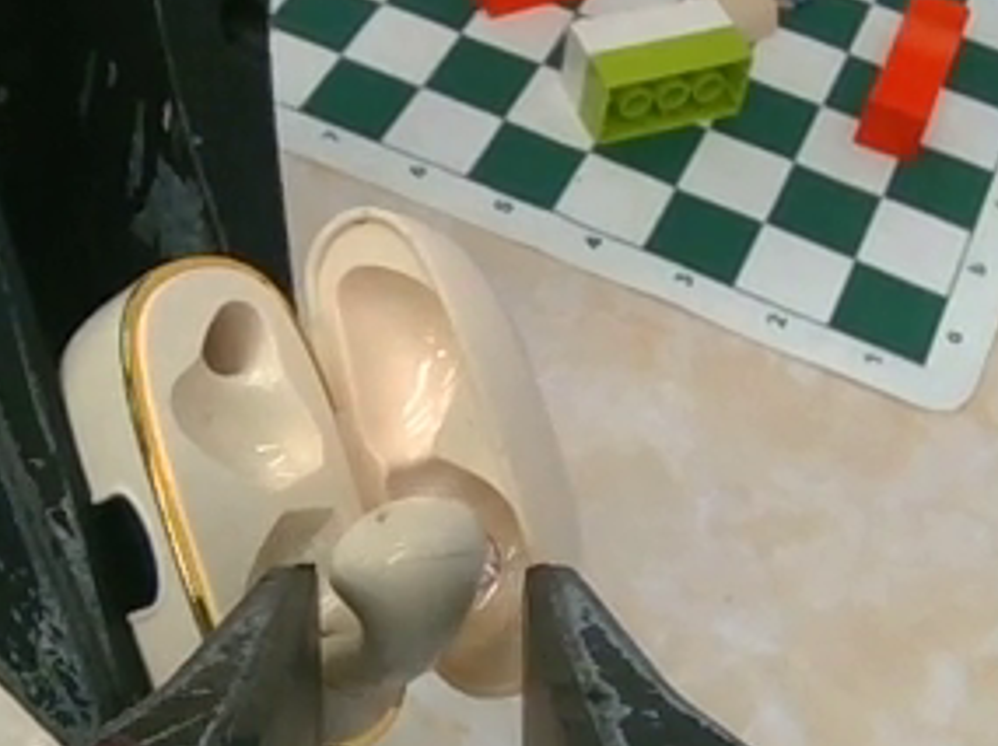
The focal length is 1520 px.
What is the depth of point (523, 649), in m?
0.145
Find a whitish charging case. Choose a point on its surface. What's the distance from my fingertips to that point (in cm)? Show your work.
Where the fingertips would meet: at (422, 598), depth ≈ 14.9 cm
Whitish charging case: at (271, 415), depth ≈ 15.7 cm
Forward = object depth − fingertip depth = 15.7 − 14.9 = 0.8 cm
Right of the fingertips ≈ -1.6 cm
Down from the fingertips ≈ -1.8 cm
Straight-line distance = √(forward² + right² + down²) = √(0.8² + (-1.6)² + (-1.8)²) = 2.5 cm
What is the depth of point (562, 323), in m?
0.552
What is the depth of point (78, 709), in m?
0.159
